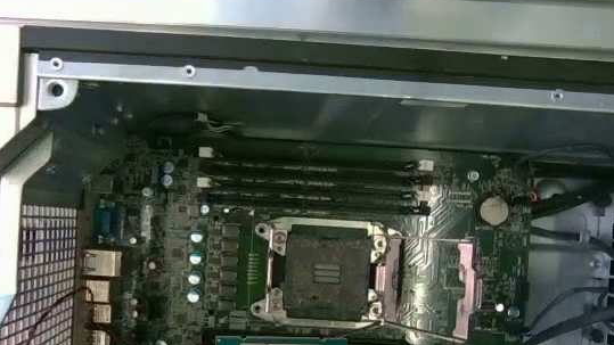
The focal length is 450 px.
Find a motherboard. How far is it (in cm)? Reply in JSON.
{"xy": [387, 249], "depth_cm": 31.4}
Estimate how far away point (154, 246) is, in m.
0.321
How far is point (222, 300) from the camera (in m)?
0.319
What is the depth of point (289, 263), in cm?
31.7
